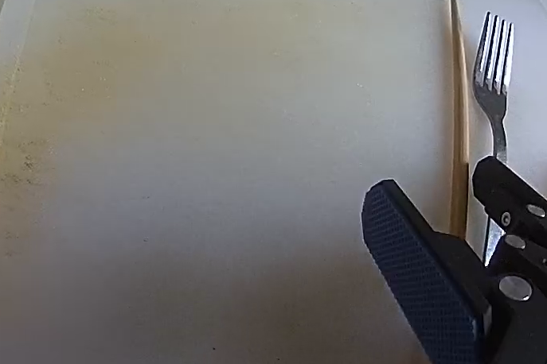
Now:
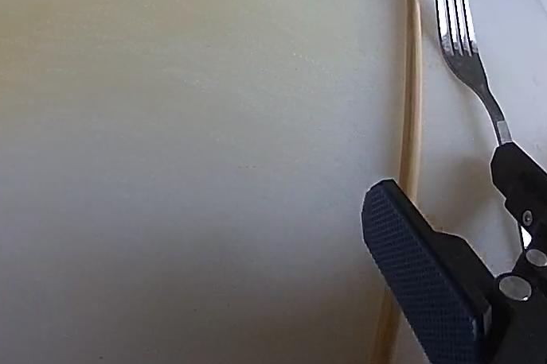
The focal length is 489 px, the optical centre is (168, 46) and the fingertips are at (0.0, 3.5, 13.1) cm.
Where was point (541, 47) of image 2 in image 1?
out of view
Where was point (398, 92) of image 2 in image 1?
[444, 129]
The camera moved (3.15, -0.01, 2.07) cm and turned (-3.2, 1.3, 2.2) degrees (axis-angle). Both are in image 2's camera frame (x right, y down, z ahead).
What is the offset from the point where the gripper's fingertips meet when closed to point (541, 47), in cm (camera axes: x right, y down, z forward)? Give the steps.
Same point in image 1: out of view, so can't triangulate
Estimated depth: about 20.5 cm
Right of the camera: about 19.9 cm
Down from the camera: about 0.0 cm
Offset = (right, down, depth) - fingertips = (19.9, 0.0, 20.5) - (0.0, 3.5, 13.1) = (19.9, -3.5, 7.4) cm
Between the fingers? no
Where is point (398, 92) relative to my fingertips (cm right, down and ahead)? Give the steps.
Same point in image 1: (444, 129)
Lens distortion: too large to triangulate
Estimated depth: about 17.4 cm
Right of the camera: about 8.9 cm
Down from the camera: about 1.8 cm
Offset = (right, down, depth) - fingertips = (8.9, 1.8, 17.4) - (0.0, 3.5, 13.1) = (8.9, -1.7, 4.3) cm
Between the fingers? no
